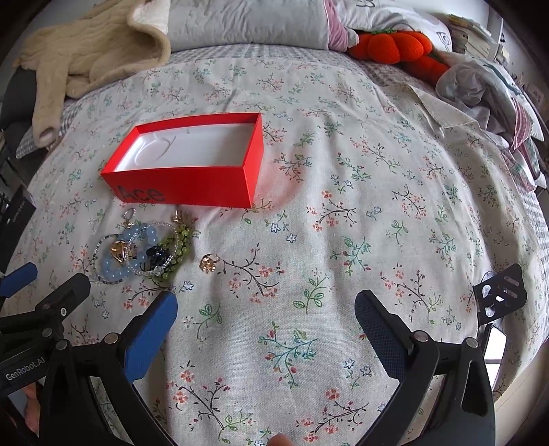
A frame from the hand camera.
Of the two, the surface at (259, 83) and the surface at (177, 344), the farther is the surface at (259, 83).
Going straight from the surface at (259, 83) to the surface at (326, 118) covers 0.19m.
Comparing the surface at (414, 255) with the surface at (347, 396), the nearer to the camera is the surface at (347, 396).
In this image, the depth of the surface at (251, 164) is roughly 0.19m.
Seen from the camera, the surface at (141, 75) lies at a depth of 0.36m.
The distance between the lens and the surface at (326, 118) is 0.30m.
